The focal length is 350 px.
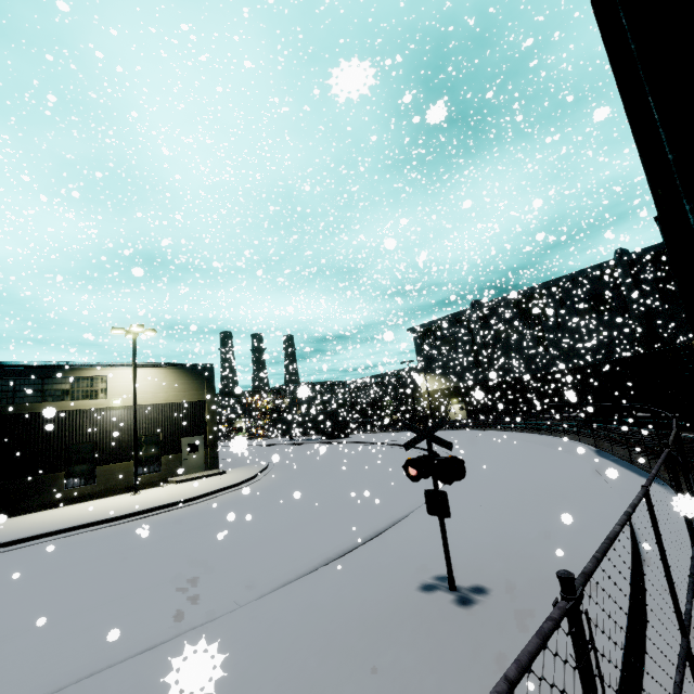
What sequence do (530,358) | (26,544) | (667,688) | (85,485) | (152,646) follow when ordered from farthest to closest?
1. (530,358)
2. (85,485)
3. (26,544)
4. (152,646)
5. (667,688)

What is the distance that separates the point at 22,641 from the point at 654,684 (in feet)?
30.8

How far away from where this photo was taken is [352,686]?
383 centimetres

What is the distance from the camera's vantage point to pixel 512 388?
151 feet

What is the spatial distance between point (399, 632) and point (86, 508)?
18.6 m

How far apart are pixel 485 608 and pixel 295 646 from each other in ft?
8.89

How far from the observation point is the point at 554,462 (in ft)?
46.6

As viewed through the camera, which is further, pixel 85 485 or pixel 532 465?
pixel 85 485

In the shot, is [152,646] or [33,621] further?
[33,621]

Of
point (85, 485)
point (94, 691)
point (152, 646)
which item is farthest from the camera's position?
point (85, 485)

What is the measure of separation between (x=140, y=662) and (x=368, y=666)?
3.12 metres

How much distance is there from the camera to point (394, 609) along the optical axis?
5.23m

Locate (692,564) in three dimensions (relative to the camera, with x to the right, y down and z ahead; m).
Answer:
(3.42, 2.15, 3.44)

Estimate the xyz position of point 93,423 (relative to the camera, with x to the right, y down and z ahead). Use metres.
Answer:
(-15.45, 4.66, 21.17)

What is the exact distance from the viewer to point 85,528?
13.5m

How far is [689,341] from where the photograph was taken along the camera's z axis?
1309 inches

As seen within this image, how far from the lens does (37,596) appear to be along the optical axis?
7.84 m

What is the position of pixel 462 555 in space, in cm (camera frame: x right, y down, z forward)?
(227, 410, 681)

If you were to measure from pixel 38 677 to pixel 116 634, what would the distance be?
0.98m

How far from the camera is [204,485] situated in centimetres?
1978

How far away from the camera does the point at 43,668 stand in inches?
206

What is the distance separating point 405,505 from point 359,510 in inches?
61.2

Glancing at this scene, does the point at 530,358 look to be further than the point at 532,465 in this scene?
Yes
